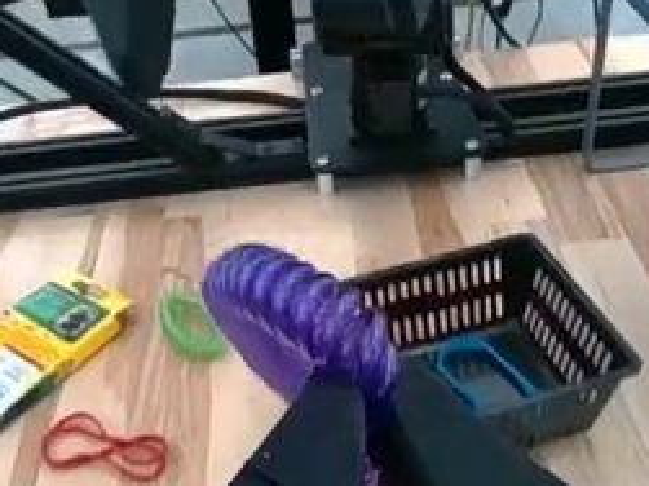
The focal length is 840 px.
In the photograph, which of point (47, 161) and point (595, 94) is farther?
point (47, 161)

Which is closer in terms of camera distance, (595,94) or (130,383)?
(130,383)

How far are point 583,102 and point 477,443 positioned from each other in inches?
24.32

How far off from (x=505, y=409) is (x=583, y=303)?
7.8cm

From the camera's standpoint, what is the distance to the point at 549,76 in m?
0.713

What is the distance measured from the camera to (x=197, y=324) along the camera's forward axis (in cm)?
51.6

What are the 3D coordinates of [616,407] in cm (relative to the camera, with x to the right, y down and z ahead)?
(15.0, 8.5, 43.8)

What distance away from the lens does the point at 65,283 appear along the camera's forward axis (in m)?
0.544

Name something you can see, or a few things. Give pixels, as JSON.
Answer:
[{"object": "purple band", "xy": [316, 314]}]

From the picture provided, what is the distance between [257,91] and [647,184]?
0.327 metres

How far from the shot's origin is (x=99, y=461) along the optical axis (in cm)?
43.9

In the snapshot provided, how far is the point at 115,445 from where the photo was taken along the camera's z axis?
17.52 inches

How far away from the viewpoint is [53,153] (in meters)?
0.667

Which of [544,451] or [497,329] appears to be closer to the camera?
[544,451]

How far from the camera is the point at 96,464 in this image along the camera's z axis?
438 millimetres

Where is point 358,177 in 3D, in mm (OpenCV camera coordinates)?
(24, -48, 620)

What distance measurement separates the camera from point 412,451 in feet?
0.262

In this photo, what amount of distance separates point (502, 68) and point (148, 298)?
1.227 feet
